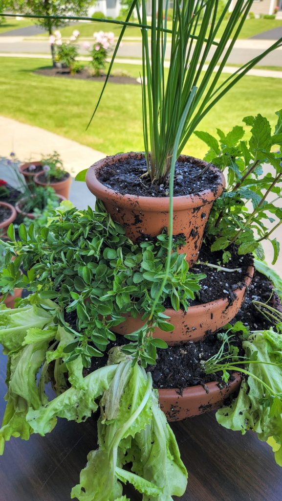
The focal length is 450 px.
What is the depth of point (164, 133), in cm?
53.9
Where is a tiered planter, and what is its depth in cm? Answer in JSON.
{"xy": [196, 315], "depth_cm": 55.9}
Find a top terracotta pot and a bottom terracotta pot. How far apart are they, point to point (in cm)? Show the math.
Top terracotta pot: pixel (157, 207), depth ~ 51.4 cm
Bottom terracotta pot: pixel (196, 399), depth ~ 55.8 cm
Offset across the image ~ 23.7 cm
Depth offset = 55.8 - 51.4 = 4.4 cm
Distance = sqrt(offset across the image**2 + depth offset**2) = sqrt(23.7**2 + 4.4**2) = 24.1 cm
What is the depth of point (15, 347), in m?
0.59
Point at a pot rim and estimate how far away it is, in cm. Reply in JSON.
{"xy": [150, 200], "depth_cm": 51.4}
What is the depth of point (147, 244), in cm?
53.8
